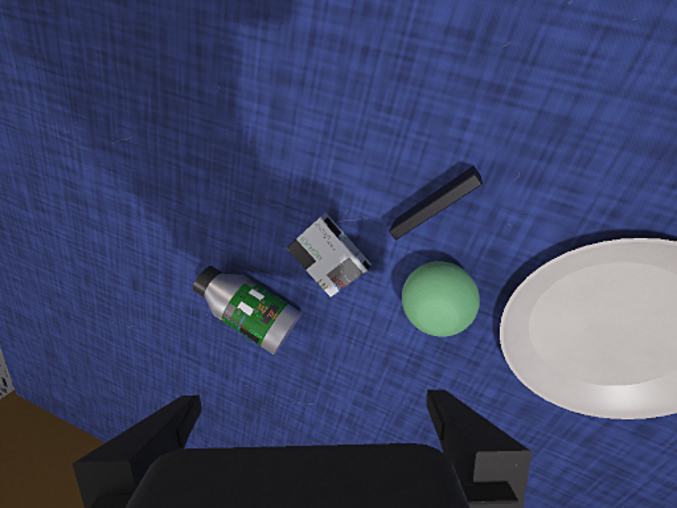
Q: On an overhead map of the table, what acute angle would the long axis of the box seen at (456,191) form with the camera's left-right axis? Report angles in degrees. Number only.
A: 41
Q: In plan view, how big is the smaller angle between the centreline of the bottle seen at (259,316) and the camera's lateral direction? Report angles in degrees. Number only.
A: 27
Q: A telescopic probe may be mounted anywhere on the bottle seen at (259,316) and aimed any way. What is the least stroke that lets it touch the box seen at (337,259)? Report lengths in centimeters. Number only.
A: 3.8
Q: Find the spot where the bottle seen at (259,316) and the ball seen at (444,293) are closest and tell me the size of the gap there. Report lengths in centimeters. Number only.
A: 10.6
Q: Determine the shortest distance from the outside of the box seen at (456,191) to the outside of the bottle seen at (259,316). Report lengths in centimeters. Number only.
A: 12.8
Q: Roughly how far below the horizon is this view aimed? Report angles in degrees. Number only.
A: 60
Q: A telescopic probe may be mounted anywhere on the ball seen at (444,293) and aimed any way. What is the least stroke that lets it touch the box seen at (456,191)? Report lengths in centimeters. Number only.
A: 2.9
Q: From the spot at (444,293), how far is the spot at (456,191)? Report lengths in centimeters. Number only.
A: 7.0
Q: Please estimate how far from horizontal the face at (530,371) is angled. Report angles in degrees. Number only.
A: 31
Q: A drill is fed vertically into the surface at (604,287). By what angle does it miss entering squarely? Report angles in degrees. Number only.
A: 0
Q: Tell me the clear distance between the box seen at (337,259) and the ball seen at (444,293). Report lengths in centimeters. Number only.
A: 3.4
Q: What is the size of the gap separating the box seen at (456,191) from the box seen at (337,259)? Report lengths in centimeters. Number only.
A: 4.3
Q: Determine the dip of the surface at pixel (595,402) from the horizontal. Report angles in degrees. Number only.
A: 31
